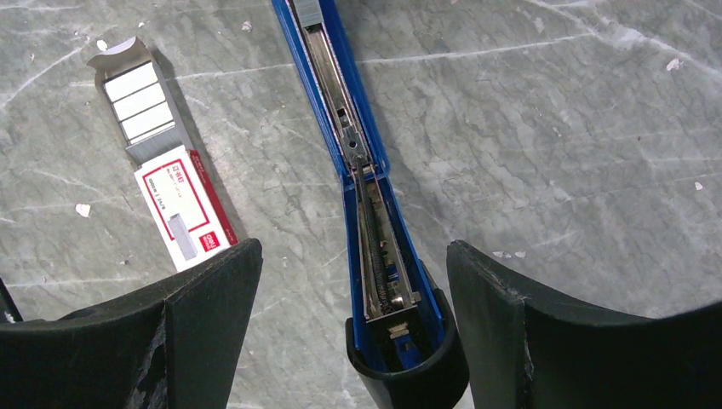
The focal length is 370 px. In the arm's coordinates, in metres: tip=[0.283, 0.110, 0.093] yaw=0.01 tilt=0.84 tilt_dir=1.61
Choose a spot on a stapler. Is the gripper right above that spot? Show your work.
Stapler: pixel (400, 341)
Spot straight below the gripper: (363, 228)
Gap right in the picture ≈ 0.017 m
Gap up in the picture ≈ -0.018 m
Picture right, in the arm's axes = (cos(yaw), sin(yaw)) = (cos(0.01), sin(0.01)) = (1.000, 0.010)
Picture up, in the arm's axes = (-sin(yaw), cos(yaw)) = (-0.010, 1.000)
Move = gap right × picture right + gap up × picture up = 0.017 × (1.000, 0.010) + (-0.018) × (-0.010, 1.000) = (0.017, -0.018) m
Target = tip + move = (0.283, 0.110) + (0.017, -0.018) = (0.300, 0.092) m
Distance to move = √(0.017² + (-0.018)²) = 0.025 m
Lined up (within 0.02 m)? 0.025 ≥ 0.02, so no
